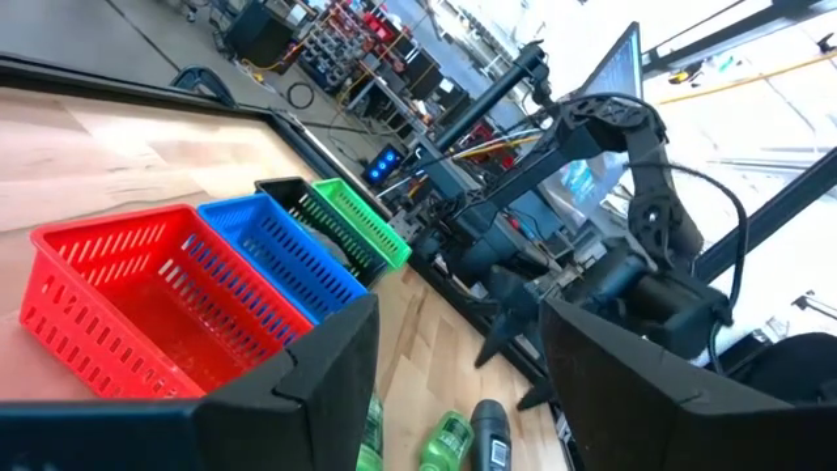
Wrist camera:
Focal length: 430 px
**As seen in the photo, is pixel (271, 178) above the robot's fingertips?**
yes

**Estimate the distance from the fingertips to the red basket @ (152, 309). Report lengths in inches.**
11.2 inches

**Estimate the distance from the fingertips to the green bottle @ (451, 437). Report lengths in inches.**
14.4 inches

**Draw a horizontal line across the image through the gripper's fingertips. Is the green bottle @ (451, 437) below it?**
yes

